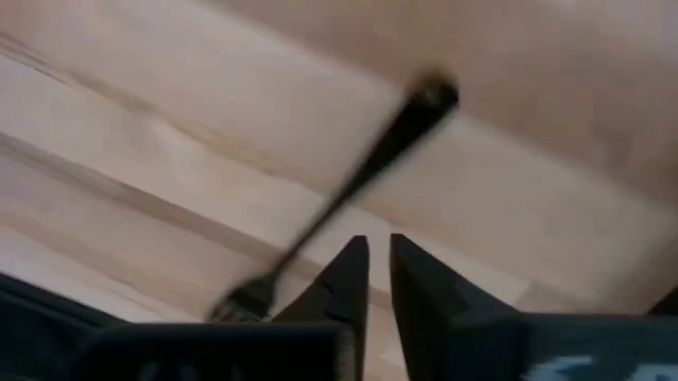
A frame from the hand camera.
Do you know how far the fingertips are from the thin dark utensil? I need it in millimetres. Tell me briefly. About 108 mm.
